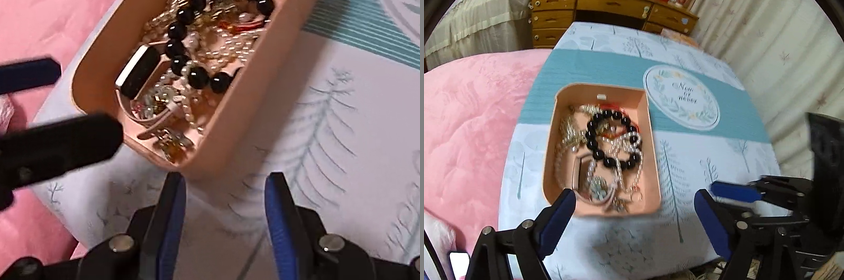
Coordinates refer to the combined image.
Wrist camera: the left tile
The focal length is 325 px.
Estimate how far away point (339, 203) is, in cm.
17.8
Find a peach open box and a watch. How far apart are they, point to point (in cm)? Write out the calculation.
Peach open box: pixel (297, 14), depth ≈ 22.0 cm
Watch: pixel (141, 72), depth ≈ 24.2 cm
Offset in the image plane ≈ 12.2 cm
Depth offset = 24.2 - 22.0 = 2.2 cm
Total distance = sqrt(offset in the image plane^2 + depth offset^2) = sqrt(12.2^2 + 2.2^2) = 12.4 cm
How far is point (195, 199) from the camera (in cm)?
20.8
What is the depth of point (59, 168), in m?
0.096
